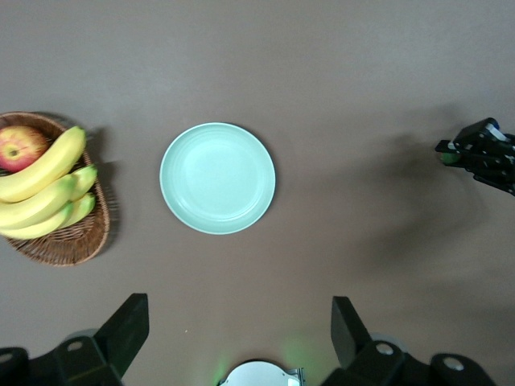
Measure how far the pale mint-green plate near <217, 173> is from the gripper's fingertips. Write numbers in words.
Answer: Four hundred eight millimetres.
